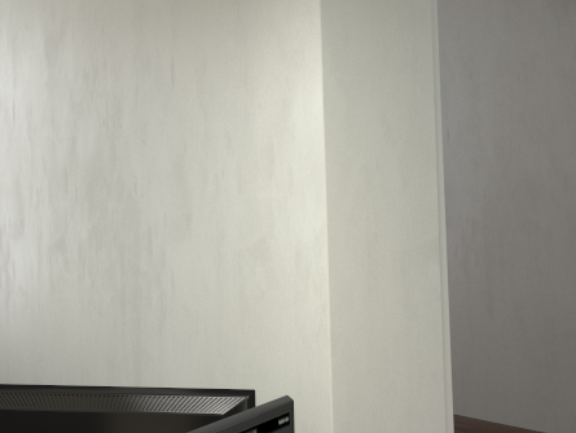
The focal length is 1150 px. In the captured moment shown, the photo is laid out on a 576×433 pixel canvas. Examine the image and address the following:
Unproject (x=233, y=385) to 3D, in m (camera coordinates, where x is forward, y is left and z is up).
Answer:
(5.16, 0.24, -0.74)

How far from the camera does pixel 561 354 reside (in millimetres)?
10017

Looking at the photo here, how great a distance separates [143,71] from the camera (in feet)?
18.9

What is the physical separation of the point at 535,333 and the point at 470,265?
2.82ft

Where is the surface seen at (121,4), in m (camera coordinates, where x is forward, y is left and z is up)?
(5.95, 0.84, 1.10)

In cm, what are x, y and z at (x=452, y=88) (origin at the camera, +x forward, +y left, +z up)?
(1088, -139, 113)

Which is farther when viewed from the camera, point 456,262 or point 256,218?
point 456,262

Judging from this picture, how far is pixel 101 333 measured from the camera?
244 inches

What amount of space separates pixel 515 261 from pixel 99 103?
16.8 ft

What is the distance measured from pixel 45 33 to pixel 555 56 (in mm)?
4729

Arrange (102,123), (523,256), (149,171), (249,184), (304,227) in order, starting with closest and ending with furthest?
(304,227) < (249,184) < (149,171) < (102,123) < (523,256)

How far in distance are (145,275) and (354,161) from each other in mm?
1518

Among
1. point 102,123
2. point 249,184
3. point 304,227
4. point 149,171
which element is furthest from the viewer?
point 102,123

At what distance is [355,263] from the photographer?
4693 mm

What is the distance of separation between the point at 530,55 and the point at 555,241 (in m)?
1.52

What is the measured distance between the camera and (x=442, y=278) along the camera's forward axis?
496 centimetres

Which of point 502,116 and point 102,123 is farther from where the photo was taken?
point 502,116

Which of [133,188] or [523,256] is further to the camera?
[523,256]

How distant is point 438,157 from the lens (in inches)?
195

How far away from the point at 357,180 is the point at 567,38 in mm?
5630

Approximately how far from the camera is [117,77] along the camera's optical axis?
5992 mm

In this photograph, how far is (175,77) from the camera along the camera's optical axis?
217 inches

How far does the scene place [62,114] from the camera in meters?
6.55
